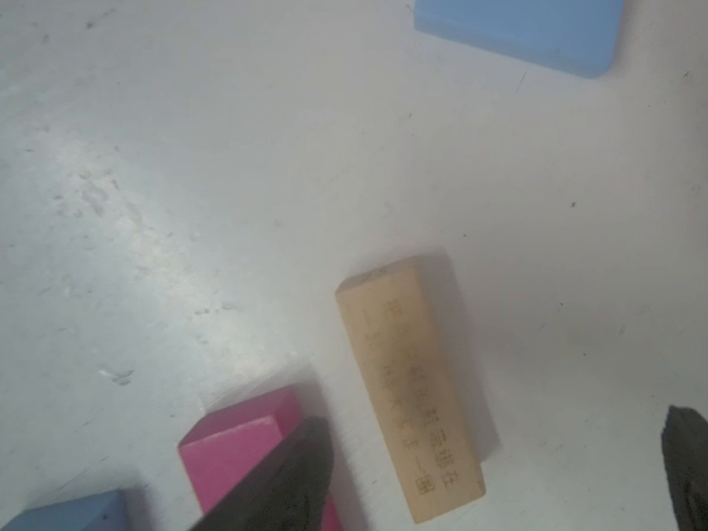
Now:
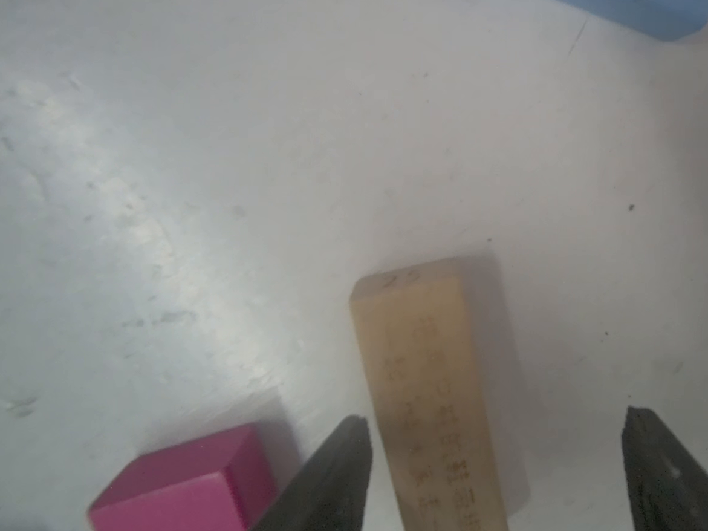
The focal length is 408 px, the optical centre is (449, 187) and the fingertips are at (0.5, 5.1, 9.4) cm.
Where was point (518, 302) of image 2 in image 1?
[467, 283]
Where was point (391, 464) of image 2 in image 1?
[378, 415]
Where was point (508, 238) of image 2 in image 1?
[474, 234]
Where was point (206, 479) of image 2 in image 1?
[262, 421]
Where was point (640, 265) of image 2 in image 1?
[582, 248]
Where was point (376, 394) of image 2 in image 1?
[361, 362]
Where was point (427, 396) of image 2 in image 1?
[400, 360]
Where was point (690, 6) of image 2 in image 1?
[596, 57]
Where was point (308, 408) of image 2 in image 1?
[332, 371]
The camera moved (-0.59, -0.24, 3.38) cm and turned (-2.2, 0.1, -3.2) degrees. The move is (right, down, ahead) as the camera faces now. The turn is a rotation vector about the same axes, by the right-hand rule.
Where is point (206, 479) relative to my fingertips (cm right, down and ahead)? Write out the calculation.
Match in image 1: (262, 421)
Lens distortion: small
Corrected for the turn = (262, 421) rotated by (2.2, -0.1, 3.2) degrees = (253, 390)
Shift in y = 390 - 479 = -89 px
Pixels from centre = 390 - 187 = 203 px
Depth = (focal length * move down - pixels from centre * move ahead) / shift = (408 * (-0.24) - 203 * 3.38) / (-89) = (-97.92 - 686.14) / (-89) = -784.06 / (-89) = 8.8 cm
Right of the camera: about -5.3 cm
Down from the camera: about 5.9 cm
Offset = (right, down, depth) - fingertips = (-5.3, 5.9, 8.8) - (0.5, 5.1, 9.4) = (-5.8, 0.8, -0.6) cm
Between the fingers? no
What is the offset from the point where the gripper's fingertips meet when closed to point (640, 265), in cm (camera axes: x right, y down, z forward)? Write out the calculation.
Match in image 1: (582, 248)
Lens distortion: small
Corrected for the turn = (582, 248) rotated by (2.2, -0.1, 3.2) degrees = (577, 239)
Shift in x = 577 - 640 = -63 px
Pixels from centre = 577 - 449 = 128 px
Depth = (focal length * move right - pixels from centre * move ahead) / shift = (408 * (-0.59) - 128 * 3.38) / (-63) = (-240.72 - 432.64) / (-63) = -673.36 / (-63) = 10.7 cm
Right of the camera = (x - centre x) * depth / focal length = (640 - 449) * 10.7 / 408 = 5.0 cm
Down from the camera = (y - centre y) * depth / focal length = (265 - 187) * 10.7 / 408 = 2.0 cm
Offset = (right, down, depth) - fingertips = (5.0, 2.0, 10.7) - (0.5, 5.1, 9.4) = (4.5, -3.1, 1.3) cm
Between the fingers? no
